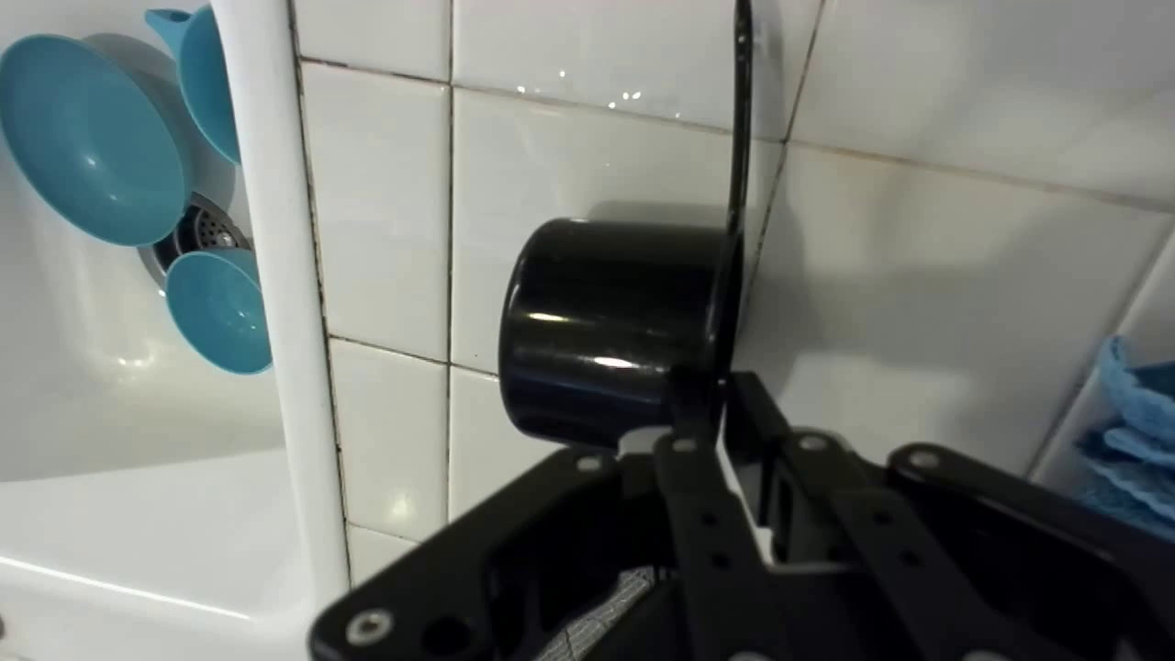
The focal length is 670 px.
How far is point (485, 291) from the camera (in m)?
0.259
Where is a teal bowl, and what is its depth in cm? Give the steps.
Position in the image: (214, 283)
Edges: (206, 249), (225, 369)
Size in the image = √((225 − 206)² + (369 − 249)²) = 121 px
True size ≈ 9.6 cm
Distance from the camera = focal length × true size ÷ size in the image = 670 × 9.6 ÷ 121 = 53.2 cm
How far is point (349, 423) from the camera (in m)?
0.313
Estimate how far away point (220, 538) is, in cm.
47.2
